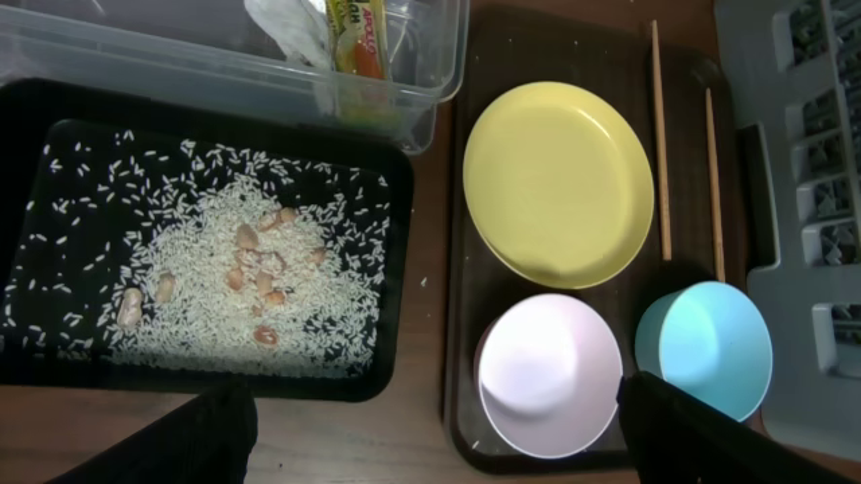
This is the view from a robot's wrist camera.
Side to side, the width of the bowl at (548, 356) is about 111 mm.
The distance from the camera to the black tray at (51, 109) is 291 mm.
